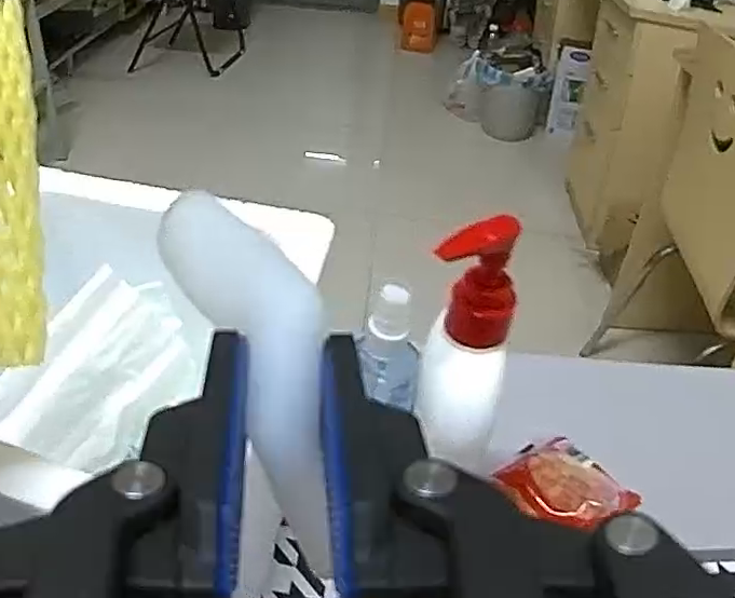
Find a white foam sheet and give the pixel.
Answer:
(256, 300)

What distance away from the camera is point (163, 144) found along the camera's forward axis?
2.20m

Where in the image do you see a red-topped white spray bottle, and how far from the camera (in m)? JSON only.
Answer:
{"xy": [472, 343], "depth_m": 0.267}

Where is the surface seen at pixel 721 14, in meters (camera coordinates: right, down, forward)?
(1.045, -0.749, 1.574)

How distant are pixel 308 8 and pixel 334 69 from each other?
1.01 metres

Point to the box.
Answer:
(240, 208)

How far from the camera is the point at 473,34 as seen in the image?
315.0 centimetres

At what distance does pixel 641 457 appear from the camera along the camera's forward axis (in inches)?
16.14

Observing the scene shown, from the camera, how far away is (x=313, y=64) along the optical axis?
2.92 meters

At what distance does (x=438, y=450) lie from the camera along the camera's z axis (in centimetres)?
28.2

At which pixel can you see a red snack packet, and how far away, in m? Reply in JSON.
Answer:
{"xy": [563, 484], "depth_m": 0.365}

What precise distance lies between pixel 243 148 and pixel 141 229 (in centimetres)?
200.4

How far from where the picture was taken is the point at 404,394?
0.35m

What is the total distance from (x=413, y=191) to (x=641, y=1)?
36.68 inches

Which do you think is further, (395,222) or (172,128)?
(172,128)

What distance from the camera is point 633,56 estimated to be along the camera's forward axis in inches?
60.11

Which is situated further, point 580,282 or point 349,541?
point 580,282

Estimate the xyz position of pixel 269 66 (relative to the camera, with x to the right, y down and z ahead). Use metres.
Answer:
(-0.438, -1.051, 2.853)

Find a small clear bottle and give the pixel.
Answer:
[385, 349]

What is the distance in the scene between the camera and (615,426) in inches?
16.96

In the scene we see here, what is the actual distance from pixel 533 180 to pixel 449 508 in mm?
2276

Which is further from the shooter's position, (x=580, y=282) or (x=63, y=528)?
(x=580, y=282)
